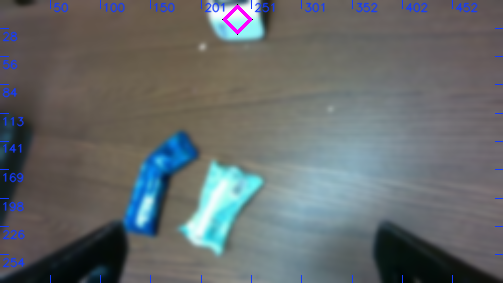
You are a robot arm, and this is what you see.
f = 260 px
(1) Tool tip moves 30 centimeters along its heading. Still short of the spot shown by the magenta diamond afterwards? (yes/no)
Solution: yes
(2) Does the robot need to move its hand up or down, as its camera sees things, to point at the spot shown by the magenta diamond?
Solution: up
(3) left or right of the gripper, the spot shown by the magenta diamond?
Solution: left
